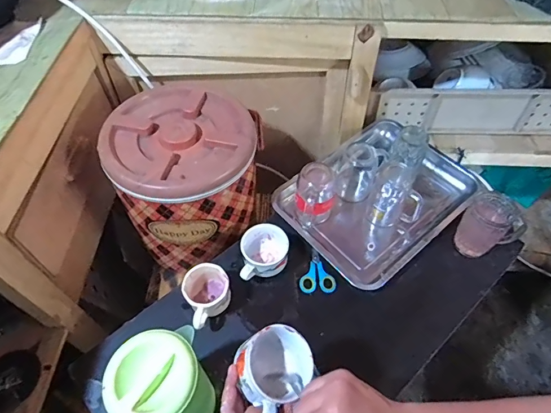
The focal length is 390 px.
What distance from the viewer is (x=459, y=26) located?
749 millimetres

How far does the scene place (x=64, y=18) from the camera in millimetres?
748

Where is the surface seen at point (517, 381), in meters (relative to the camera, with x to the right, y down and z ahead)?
(0.805, 0.584, 1.306)

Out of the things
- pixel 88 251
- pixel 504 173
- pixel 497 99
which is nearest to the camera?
pixel 88 251

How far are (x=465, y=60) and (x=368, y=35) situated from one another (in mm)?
455

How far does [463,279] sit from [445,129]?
1.395 feet

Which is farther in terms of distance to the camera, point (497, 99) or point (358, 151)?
point (497, 99)

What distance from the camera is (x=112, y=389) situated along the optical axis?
45.7 cm

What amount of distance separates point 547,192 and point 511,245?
888mm

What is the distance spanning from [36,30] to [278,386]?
2.459 feet

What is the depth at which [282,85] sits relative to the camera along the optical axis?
0.90 metres

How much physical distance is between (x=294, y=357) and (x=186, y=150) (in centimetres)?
39.2

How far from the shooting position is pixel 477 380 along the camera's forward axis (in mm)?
1243

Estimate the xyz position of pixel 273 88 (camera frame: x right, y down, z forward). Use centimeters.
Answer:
(-0.5, -27.4, 90.3)

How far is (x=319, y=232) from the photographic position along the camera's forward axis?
0.81m

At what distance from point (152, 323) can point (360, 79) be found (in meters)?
0.62

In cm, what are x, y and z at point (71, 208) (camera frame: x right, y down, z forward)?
(-37.9, 0.4, 73.0)

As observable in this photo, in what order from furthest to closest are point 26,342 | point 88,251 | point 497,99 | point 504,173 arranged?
point 504,173, point 497,99, point 88,251, point 26,342

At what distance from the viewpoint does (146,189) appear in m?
0.63

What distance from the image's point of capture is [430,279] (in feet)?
2.51

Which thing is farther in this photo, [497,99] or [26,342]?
[497,99]

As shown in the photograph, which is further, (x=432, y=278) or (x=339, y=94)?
(x=339, y=94)

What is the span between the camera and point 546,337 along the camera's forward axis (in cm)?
140.3
